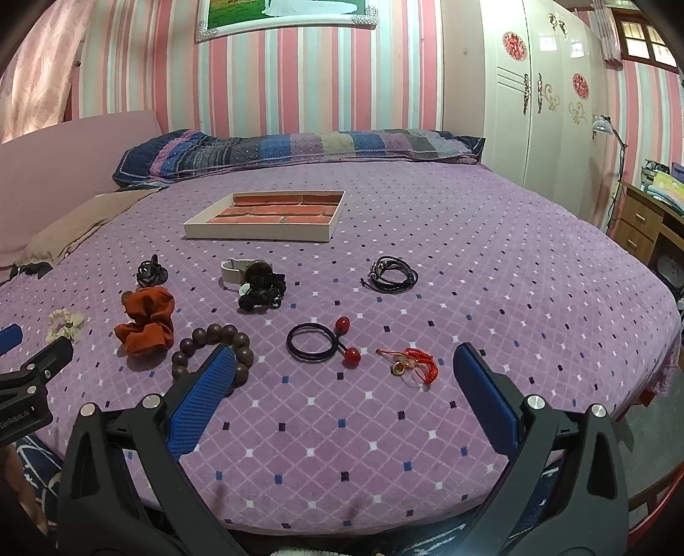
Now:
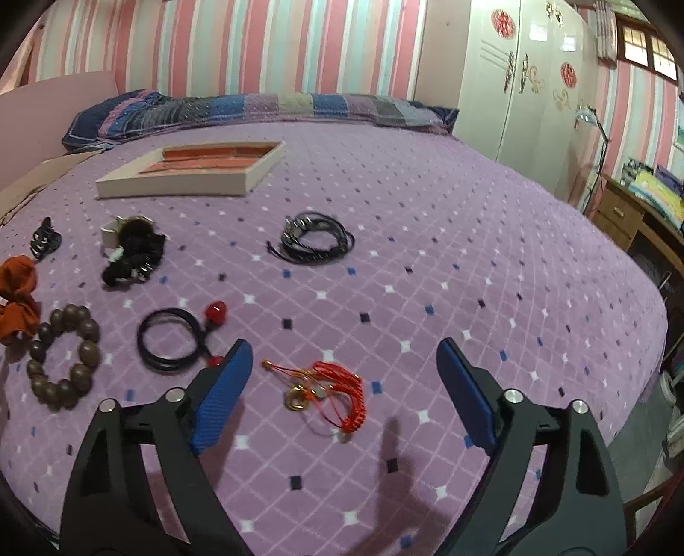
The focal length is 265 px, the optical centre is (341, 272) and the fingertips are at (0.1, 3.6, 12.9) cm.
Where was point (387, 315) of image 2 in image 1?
[443, 321]
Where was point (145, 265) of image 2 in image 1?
[277, 296]
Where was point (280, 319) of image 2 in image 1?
[382, 326]
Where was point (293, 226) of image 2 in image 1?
[376, 267]
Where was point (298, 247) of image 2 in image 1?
[382, 281]
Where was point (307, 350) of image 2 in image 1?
[400, 343]
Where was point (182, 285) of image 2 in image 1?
[308, 309]
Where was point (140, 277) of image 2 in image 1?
[274, 304]
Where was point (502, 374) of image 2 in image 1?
[514, 357]
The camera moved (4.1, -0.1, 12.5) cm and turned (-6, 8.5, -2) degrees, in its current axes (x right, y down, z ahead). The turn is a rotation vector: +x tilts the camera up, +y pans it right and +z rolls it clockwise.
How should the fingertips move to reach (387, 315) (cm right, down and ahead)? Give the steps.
Same point in image 1: (443, 321)
Lens distortion: too large to triangulate
Depth ~ 18.8 cm
Right of the camera = (x - centre x) * depth / focal length = (387 - 341) * 18.8 / 265 = 3.3 cm
Down from the camera = (y - centre y) * depth / focal length = (315 - 272) * 18.8 / 265 = 3.1 cm
From the fingertips = (right, down, depth) - fingertips = (3.3, 3.1, 18.8) - (0.1, 3.6, 12.9) = (3.2, -0.5, 5.9) cm
Would the fingertips close on that exact spot? no
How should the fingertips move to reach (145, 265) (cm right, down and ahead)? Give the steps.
Same point in image 1: (277, 296)
Lens distortion: too large to triangulate
Depth ~ 17.9 cm
Right of the camera ~ -16.6 cm
Down from the camera ~ -0.5 cm
From the fingertips = (right, down, depth) - fingertips = (-16.6, -0.5, 17.9) - (0.1, 3.6, 12.9) = (-16.7, -4.1, 5.0) cm
Would the fingertips close on that exact spot? no
